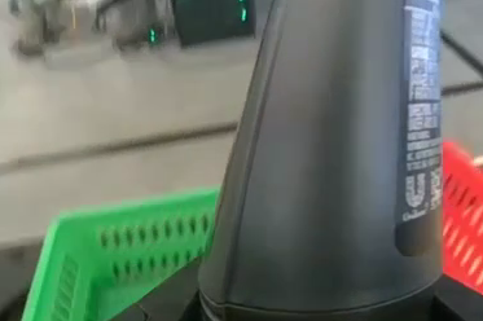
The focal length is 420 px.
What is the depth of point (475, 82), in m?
2.03
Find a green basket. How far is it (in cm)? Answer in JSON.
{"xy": [115, 247], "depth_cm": 23.1}
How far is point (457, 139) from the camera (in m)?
1.71
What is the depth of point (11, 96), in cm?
234.3
